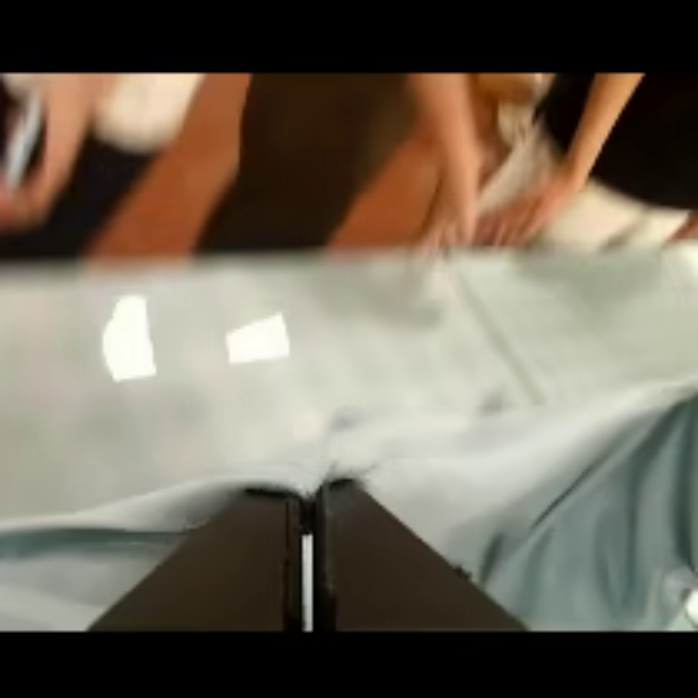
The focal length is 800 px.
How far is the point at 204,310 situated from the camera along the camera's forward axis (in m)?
0.807

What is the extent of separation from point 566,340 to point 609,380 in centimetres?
8.0

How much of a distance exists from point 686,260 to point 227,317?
3.372 ft

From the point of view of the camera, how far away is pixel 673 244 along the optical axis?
1502 mm

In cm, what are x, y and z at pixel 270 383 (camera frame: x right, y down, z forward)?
(-7.8, 3.5, 79.8)

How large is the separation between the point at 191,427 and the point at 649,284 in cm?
94.1

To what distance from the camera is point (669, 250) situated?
1.500m

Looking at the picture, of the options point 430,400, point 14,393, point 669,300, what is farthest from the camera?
point 669,300

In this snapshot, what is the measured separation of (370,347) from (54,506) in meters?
0.409

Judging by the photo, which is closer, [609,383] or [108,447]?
[108,447]

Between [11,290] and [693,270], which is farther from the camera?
[693,270]

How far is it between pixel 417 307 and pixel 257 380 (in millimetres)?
282

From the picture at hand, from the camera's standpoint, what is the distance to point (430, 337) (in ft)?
3.200

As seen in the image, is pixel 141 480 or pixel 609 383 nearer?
pixel 141 480

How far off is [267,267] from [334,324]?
9.8 centimetres

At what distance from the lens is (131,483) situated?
65.7cm

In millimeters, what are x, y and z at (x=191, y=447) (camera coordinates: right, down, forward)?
(-141, 88, 707)

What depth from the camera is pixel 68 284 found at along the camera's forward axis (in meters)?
0.734

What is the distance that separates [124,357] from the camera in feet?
2.374

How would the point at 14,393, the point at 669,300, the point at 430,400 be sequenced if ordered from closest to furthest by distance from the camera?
the point at 14,393 < the point at 430,400 < the point at 669,300

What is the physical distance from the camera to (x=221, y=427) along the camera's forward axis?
737mm

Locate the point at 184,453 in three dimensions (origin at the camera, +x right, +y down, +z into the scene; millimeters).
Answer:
(-145, 93, 700)

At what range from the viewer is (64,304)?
721 mm
